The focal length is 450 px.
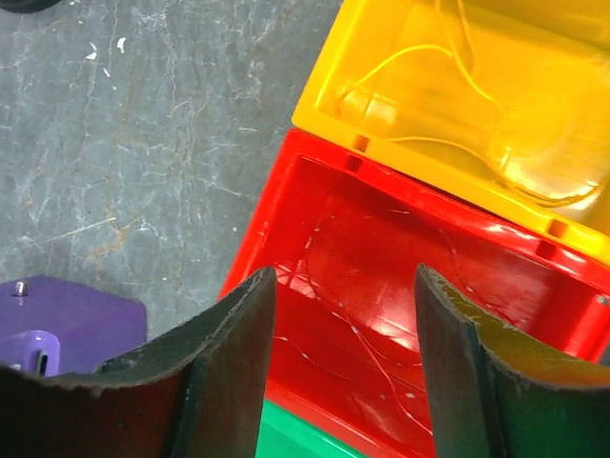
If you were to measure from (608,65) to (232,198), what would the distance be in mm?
236

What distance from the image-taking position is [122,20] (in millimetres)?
325

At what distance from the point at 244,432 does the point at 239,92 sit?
238mm

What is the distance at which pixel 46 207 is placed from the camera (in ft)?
1.15

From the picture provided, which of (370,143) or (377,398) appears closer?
(370,143)

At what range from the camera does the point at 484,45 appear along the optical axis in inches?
9.75

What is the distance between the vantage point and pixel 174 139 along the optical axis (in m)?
0.32

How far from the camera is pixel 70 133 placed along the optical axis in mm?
341

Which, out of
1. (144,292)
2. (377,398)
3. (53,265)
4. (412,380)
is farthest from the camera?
(53,265)

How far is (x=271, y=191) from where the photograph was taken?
21.1 cm

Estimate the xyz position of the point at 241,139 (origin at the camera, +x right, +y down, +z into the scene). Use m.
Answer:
(-0.041, -0.059, 0.300)

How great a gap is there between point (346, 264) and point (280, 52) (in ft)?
0.46

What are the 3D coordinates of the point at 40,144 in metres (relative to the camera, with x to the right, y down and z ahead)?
(-0.194, -0.062, 0.350)

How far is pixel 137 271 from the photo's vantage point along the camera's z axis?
1.075 ft

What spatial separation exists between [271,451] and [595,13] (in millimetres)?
275

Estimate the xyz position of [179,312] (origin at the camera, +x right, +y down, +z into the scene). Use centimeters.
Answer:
(-8.5, 5.7, 31.9)

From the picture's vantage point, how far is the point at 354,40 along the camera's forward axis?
0.20 metres

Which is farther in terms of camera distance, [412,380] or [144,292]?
[144,292]

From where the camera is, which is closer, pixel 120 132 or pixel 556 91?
pixel 556 91

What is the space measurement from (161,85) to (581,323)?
0.29 m

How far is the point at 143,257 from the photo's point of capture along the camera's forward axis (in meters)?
0.33

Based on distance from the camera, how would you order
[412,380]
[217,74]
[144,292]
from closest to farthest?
[412,380] → [217,74] → [144,292]
